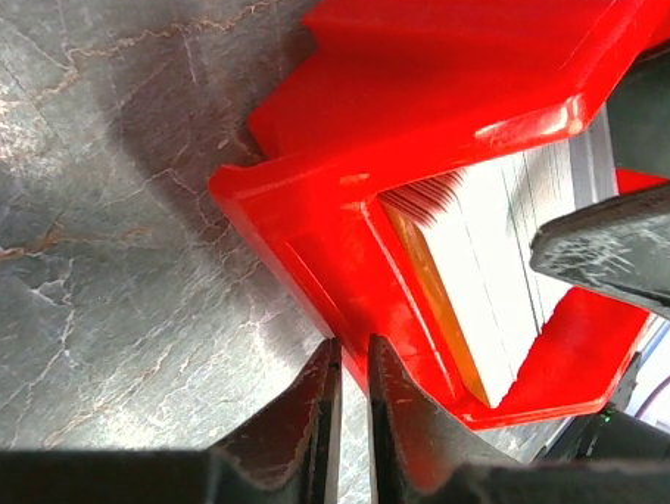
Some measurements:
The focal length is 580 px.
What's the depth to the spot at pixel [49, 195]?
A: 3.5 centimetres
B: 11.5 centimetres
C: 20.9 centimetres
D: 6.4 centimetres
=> B
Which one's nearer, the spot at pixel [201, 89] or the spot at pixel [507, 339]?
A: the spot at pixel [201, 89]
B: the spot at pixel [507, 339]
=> A
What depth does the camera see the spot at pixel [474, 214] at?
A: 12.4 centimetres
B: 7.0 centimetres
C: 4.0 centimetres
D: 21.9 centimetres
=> A
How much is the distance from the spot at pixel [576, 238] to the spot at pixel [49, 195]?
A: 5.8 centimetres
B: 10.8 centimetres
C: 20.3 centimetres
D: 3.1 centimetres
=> B
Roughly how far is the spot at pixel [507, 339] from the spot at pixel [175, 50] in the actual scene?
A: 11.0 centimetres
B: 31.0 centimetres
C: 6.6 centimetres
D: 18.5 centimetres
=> A
